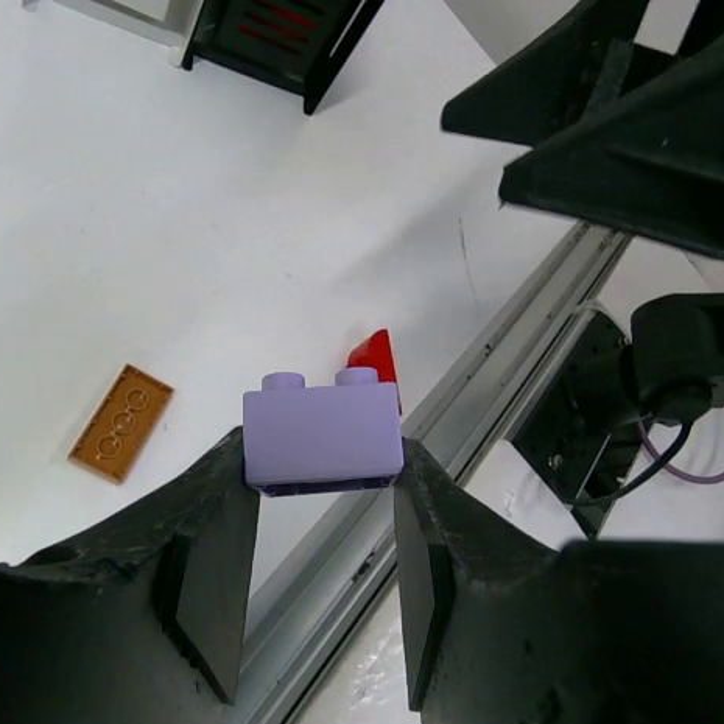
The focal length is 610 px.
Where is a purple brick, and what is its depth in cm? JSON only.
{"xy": [318, 439], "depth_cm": 12.4}
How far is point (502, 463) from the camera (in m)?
0.48
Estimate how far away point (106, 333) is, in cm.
36.9
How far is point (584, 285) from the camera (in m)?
0.63
